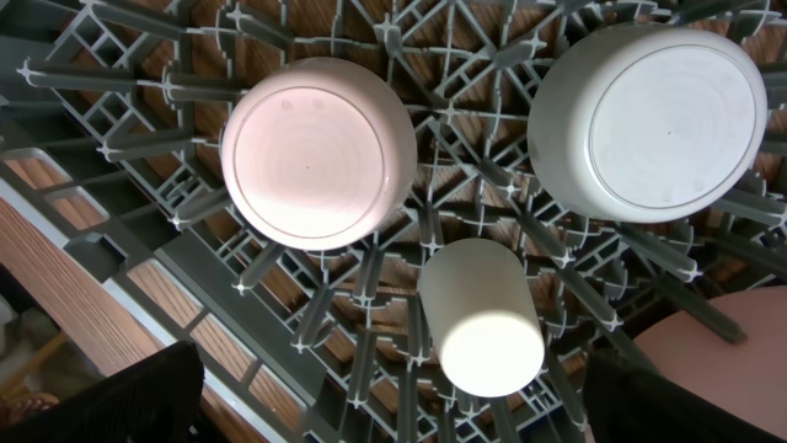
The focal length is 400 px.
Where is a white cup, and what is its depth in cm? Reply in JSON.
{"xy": [483, 321], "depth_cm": 20.9}
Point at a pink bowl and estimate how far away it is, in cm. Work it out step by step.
Pixel: (317, 150)
Endpoints: (272, 74), (366, 235)
Span in pixels = sqrt((366 - 272)^2 + (235 - 74)^2) = 186 px
Actual span: about 9.7 cm
Depth = focal length * actual span / span in pixels = 400 * 9.7 / 186 = 20.9 cm
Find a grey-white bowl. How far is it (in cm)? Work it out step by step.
Pixel: (656, 117)
Endpoints: (648, 25), (648, 222)
Span in pixels = 222 - 25 = 197 px
Actual span: about 10.0 cm
Depth = focal length * actual span / span in pixels = 400 * 10.0 / 197 = 20.3 cm
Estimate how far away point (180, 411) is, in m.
0.086
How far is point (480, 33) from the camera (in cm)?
25.8
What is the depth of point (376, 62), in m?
0.269
